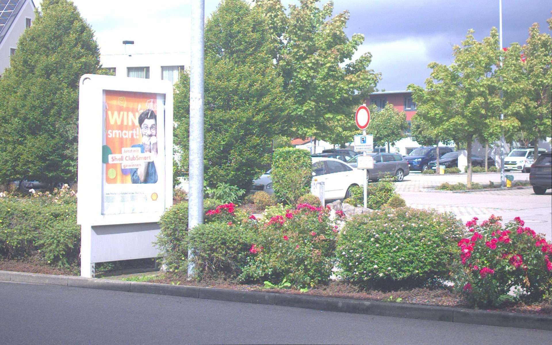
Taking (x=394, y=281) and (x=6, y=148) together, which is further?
(x=6, y=148)

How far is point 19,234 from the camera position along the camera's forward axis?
13720 millimetres

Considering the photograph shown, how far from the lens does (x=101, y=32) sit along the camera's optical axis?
111ft

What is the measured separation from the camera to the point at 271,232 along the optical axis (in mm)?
11696

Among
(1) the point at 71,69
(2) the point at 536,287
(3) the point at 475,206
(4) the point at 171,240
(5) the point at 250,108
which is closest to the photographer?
(2) the point at 536,287

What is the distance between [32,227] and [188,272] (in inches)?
99.2

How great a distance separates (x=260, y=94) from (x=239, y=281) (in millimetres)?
15116

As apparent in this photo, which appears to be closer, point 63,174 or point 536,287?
point 536,287

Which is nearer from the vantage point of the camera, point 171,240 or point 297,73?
point 171,240

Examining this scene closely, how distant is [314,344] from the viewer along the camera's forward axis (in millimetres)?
8268

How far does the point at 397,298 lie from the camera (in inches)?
396

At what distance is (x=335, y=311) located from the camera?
9.96 metres

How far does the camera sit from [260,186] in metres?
28.0

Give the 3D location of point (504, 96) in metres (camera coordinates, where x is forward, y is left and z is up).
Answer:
(40.10, -9.36, 2.95)

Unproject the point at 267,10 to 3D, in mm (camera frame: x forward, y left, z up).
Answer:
(27572, 196, 4416)

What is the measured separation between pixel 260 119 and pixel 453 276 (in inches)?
640

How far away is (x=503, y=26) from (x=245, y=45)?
57.1 ft

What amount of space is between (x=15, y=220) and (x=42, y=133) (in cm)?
1910

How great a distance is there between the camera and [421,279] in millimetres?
10257

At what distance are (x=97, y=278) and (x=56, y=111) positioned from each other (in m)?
20.2

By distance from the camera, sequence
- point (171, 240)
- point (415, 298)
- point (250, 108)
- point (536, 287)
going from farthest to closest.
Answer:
point (250, 108) > point (171, 240) > point (415, 298) > point (536, 287)

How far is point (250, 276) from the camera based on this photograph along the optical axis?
11.7 m

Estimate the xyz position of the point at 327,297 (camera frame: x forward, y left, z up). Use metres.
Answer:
(10.34, -0.56, -1.35)
